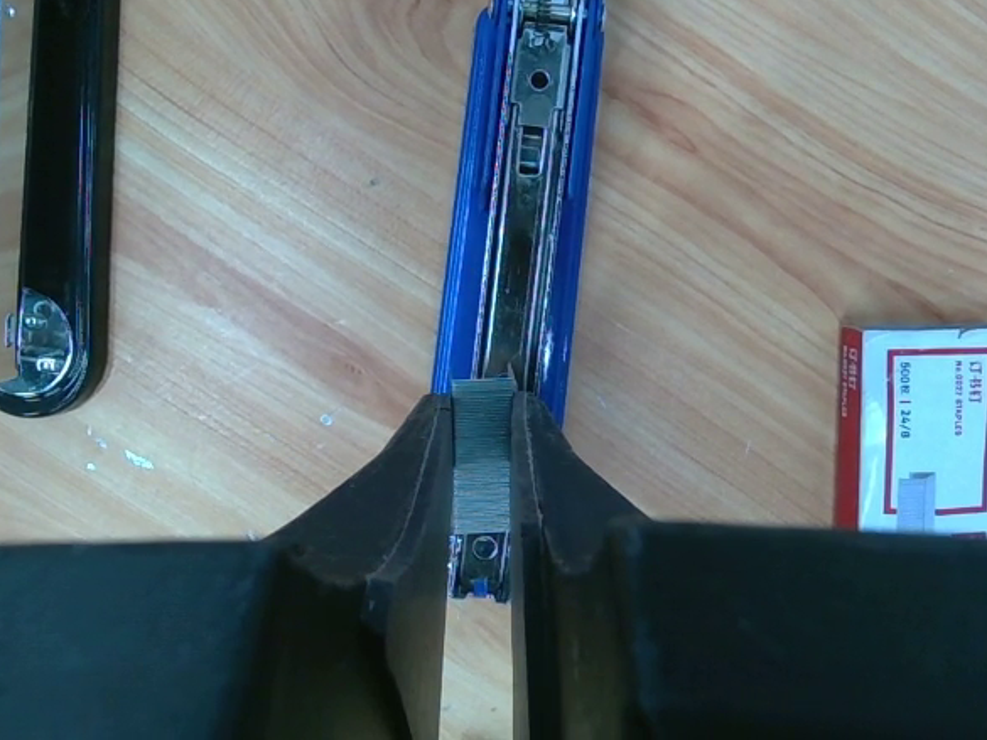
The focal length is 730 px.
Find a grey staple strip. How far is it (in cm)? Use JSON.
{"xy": [481, 395], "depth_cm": 14.1}
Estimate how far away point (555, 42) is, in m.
0.16
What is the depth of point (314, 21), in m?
0.18
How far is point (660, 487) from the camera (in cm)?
19.8
